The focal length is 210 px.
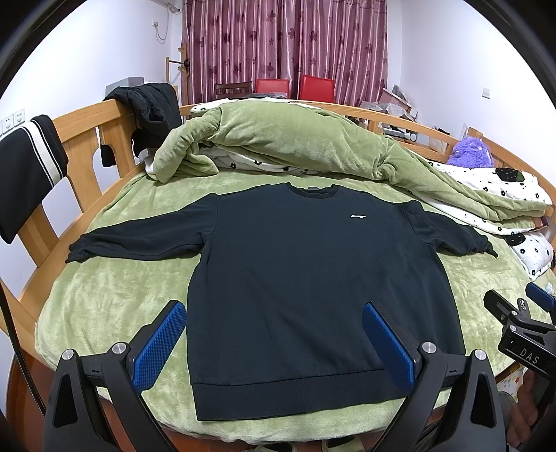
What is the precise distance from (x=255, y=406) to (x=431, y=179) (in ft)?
2.93

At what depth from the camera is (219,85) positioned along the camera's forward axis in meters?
1.83

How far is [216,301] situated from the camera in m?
0.34

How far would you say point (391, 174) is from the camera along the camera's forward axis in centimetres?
73.6

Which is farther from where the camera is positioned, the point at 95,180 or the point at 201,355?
the point at 95,180

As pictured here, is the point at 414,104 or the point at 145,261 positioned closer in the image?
the point at 145,261

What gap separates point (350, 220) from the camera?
21.68 inches

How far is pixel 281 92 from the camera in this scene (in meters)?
1.82

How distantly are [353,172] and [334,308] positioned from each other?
1.918ft

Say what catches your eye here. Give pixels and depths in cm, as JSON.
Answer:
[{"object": "dark navy sweatshirt", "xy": [306, 278], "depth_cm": 39.9}, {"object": "green bed cover", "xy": [115, 296], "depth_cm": 34.1}, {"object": "rolled green quilt", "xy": [278, 143], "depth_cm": 67.7}]

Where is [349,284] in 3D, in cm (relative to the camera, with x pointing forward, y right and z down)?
(38.9, 14.3, 8.3)

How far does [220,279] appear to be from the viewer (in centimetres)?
37.7

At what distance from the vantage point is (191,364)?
0.824ft

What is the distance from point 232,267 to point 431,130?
1.43 m

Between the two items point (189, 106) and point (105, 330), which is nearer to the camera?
point (105, 330)

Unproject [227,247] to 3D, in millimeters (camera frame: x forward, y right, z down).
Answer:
(443, -99, 12)

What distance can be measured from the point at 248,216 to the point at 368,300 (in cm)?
34.4

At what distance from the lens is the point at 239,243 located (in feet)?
1.51
